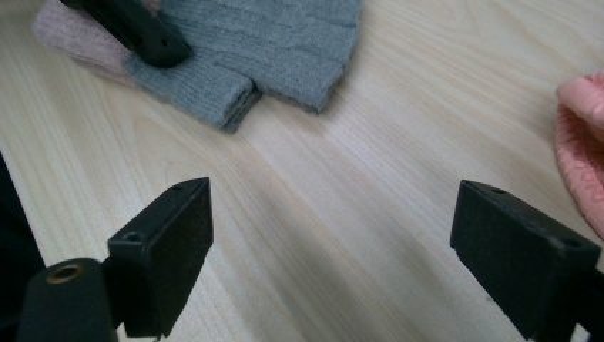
Looking at this photo, what's the depth of the spot at pixel <27, 84>? Tell me briefly. -> 19.0 centimeters, roughly.
Work out how far the spot at pixel <445, 247> is from the camera's viewpoint. Tell me briefly. -> Maybe 12.1 centimeters.
ok so the spot at pixel <547, 321> and the spot at pixel <438, 22>, which one is further away from the camera in this shot
Tell me briefly. -> The spot at pixel <438, 22>, by depth.
Let me check the distance from the spot at pixel <99, 47> to the spot at pixel <27, 84>. Tell me briefly. -> Best guess: 6.4 centimeters.
Guess how far the spot at pixel <99, 47> is from the lens. Tell me briefly. -> Roughly 16.8 centimeters from the viewpoint.
What is the true 3D distance from the spot at pixel <332, 138> to the spot at pixel <438, 22>? Tell me briefly. -> Around 9.2 centimeters, point to point.
is the camera less than 10 centimeters away from the spot at pixel <527, 57>
Write 1 for yes and 0 for no. -> 0
From this vantage point, how far off is the spot at pixel <332, 138>? Answer in a sentence. -> That's 14.7 centimeters.
